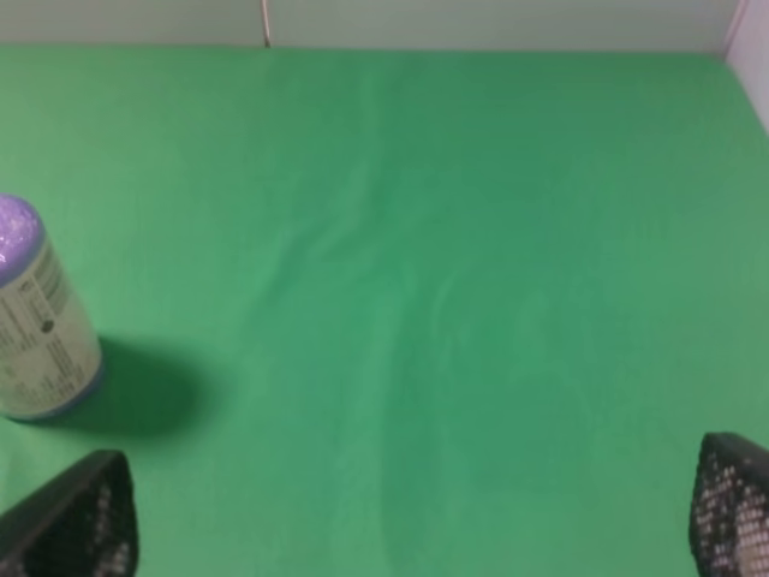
The can seen at <36, 317>: how far in front of the fingers, along the direction the hand points? Tell me briefly. Answer: Roughly 21.6 cm ahead of the tips.
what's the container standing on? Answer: a smooth green surface
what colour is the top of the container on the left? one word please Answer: purple
Where's the can seen at <36, 317> relative to the claw, left or right? Tell me briefly. Answer: Left, that's it.
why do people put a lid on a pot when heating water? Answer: it keeps the heat in so the water boils faster.
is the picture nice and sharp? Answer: no, it's a bit blurry
